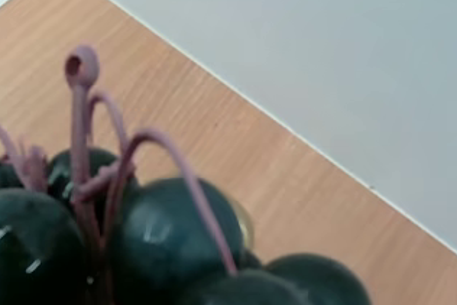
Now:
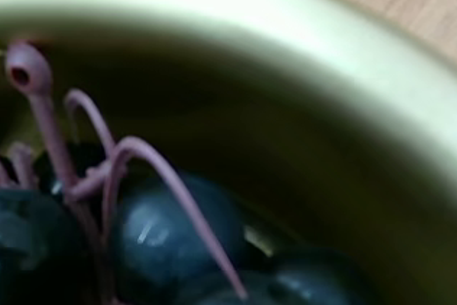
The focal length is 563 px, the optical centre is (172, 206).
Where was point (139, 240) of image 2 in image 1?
moved
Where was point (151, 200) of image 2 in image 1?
on the gripper
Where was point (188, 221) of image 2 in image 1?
moved
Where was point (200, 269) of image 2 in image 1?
on the gripper
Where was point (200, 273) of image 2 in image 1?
on the gripper
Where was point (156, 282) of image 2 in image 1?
on the gripper
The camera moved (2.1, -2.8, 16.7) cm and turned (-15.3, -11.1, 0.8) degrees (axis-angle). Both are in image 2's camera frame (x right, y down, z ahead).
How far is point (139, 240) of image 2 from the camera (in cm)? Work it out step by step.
Same point in image 1: it moved, so can't triangulate
Depth by eye ≈ 8.6 cm
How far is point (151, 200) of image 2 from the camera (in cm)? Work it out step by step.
Same point in image 1: it moves with the camera, so can't triangulate
Depth by eye ≈ 8.7 cm
